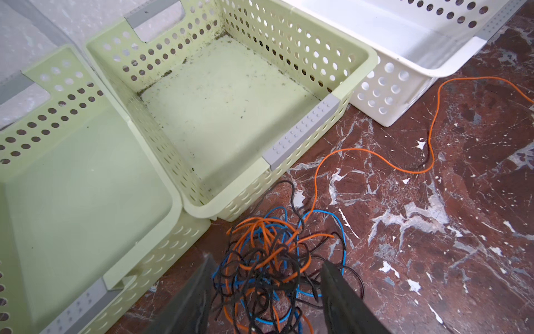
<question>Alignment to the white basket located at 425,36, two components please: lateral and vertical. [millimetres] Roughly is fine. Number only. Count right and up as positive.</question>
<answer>[+241, +124]</answer>
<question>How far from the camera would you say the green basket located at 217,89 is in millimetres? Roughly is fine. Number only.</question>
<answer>289</answer>
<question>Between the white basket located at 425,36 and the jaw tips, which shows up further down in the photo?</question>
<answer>the jaw tips</answer>
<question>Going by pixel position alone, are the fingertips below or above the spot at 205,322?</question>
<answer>above</answer>
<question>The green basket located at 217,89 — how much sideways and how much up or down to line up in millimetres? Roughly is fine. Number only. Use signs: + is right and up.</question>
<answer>[-75, +56]</answer>
